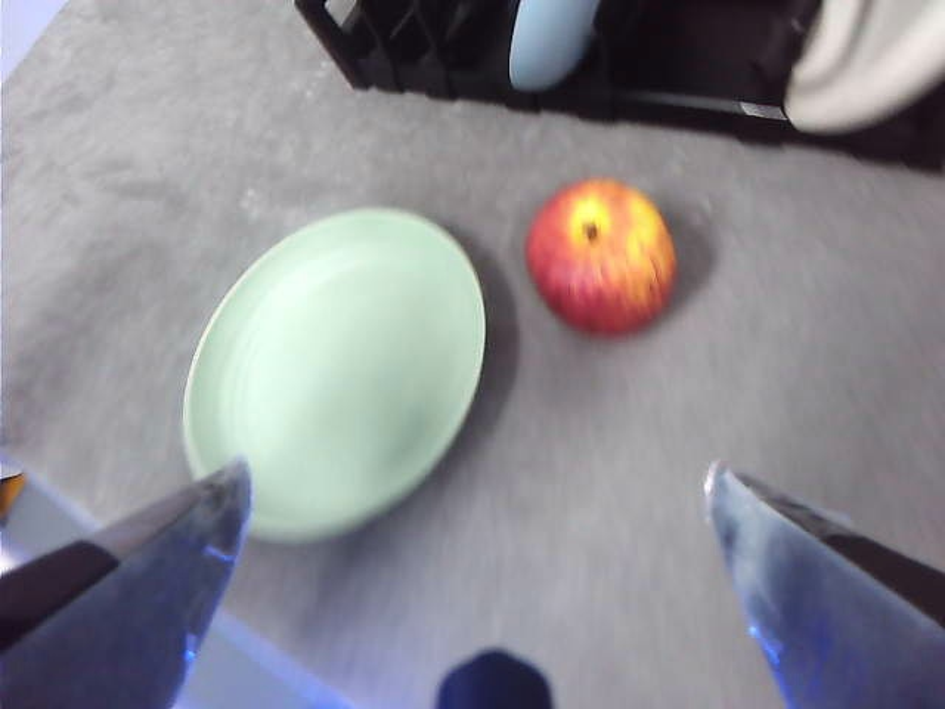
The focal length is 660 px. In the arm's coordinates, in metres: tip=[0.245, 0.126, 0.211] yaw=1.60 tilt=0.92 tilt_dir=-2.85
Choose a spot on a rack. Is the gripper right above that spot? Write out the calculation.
Rack: pixel (703, 65)
Spot straight below the gripper: (621, 618)
Offset right in the image: about 0.081 m
Offset up in the image: about 0.306 m
Image right, in the arm's axes = (cos(yaw), sin(yaw)) = (cos(1.60), sin(1.60)) = (-0.029, 1.000)
Image up, in the arm's axes = (-sin(yaw), cos(yaw)) = (-1.000, -0.029)
Move = offset right * image right + offset up * image up = 0.081 * (-0.029, 1.000) + 0.306 * (-1.000, -0.029) = (-0.308, 0.072) m
Goal = tip + move = (0.245, 0.126) + (-0.308, 0.072) = (-0.063, 0.198) m
Distance to move = sqrt((-0.308)^2 + 0.072^2) = 0.316 m
Lined up (within 0.02 m)? 0.316 >= 0.02, so no
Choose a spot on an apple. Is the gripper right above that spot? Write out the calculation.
Apple: pixel (598, 250)
Spot straight below the gripper: (621, 618)
Offset right in the image: about 0.013 m (as if seen from straight overhead; perspective puts the point's pixel left of the landing spot)
Offset up in the image: about 0.151 m
Image right, in the arm's axes = (cos(yaw), sin(yaw)) = (cos(1.60), sin(1.60)) = (-0.029, 1.000)
Image up, in the arm's axes = (-sin(yaw), cos(yaw)) = (-1.000, -0.029)
Move = offset right * image right + offset up * image up = 0.013 * (-0.029, 1.000) + 0.151 * (-1.000, -0.029) = (-0.151, 0.009) m
Goal = tip + move = (0.245, 0.126) + (-0.151, 0.009) = (0.094, 0.135) m
Distance to move = sqrt((-0.151)^2 + 0.009^2) = 0.151 m
Lined up (within 0.02 m)? 0.151 >= 0.02, so no
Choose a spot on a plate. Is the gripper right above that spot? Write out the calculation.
Plate: pixel (335, 368)
Spot straight below the gripper: (621, 618)
Offset right in the image: about -0.163 m
Offset up in the image: about 0.150 m
Image right, in the arm's axes = (cos(yaw), sin(yaw)) = (cos(1.60), sin(1.60)) = (-0.029, 1.000)
Image up, in the arm's axes = (-sin(yaw), cos(yaw)) = (-1.000, -0.029)
Move = offset right * image right + offset up * image up = -0.163 * (-0.029, 1.000) + 0.150 * (-1.000, -0.029) = (-0.145, -0.167) m
Goal = tip + move = (0.245, 0.126) + (-0.145, -0.167) = (0.100, -0.041) m
Distance to move = sqrt((-0.145)^2 + (-0.167)^2) = 0.221 m
Lined up (within 0.02 m)? 0.221 >= 0.02, so no
